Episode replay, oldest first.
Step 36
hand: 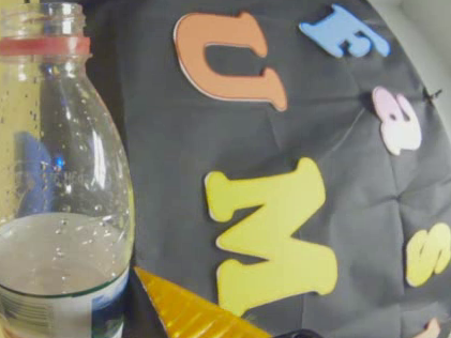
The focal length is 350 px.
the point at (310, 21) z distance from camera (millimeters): 1066
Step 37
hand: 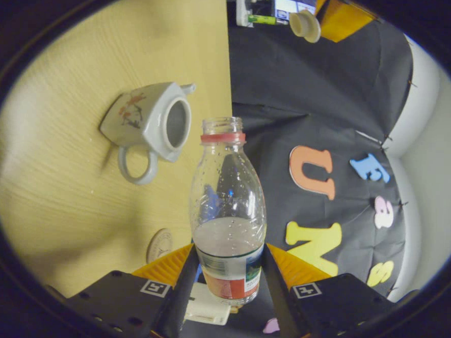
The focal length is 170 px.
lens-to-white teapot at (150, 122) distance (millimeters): 90
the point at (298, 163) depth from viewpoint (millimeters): 784
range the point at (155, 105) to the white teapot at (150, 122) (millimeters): 14
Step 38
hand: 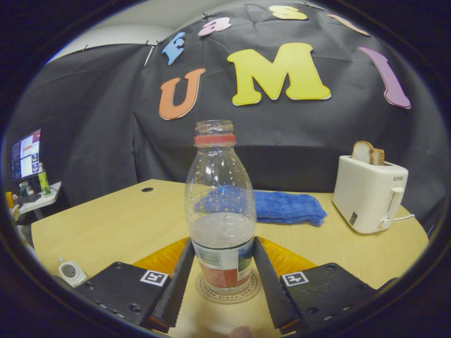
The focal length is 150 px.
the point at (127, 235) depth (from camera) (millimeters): 272
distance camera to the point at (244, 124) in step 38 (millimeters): 509
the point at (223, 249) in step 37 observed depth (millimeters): 99
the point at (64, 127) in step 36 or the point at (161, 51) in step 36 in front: point at (64, 127) in step 36
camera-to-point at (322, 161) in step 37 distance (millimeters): 809
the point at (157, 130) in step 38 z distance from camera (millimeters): 736
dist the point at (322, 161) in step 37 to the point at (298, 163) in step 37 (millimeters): 176
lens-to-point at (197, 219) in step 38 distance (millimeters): 102
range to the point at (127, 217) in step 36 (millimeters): 114
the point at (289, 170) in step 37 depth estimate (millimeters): 757
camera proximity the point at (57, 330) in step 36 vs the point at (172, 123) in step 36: point at (57, 330) in step 36
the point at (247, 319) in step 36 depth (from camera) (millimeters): 646
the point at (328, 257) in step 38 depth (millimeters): 177
